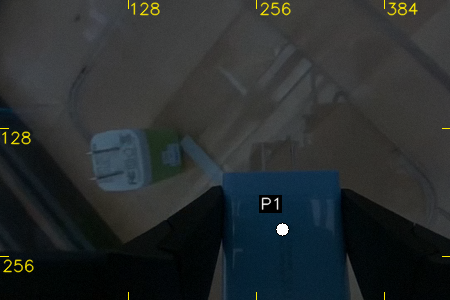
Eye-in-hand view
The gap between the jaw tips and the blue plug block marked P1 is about 1.8 cm.
